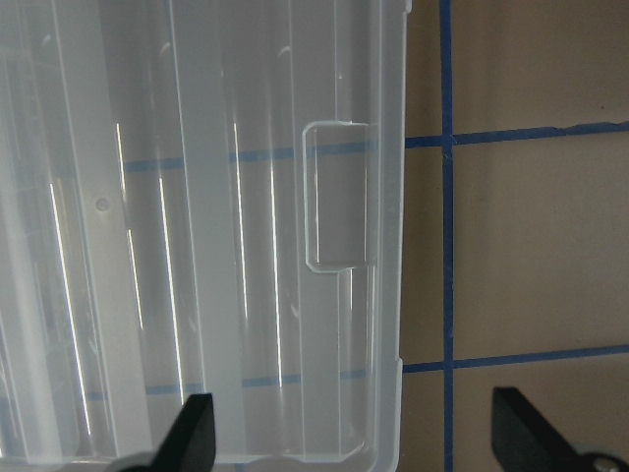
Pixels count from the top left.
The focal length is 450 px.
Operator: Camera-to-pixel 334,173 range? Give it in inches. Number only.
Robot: 17.3
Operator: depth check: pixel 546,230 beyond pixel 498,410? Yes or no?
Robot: yes
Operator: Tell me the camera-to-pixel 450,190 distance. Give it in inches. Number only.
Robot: 17.6
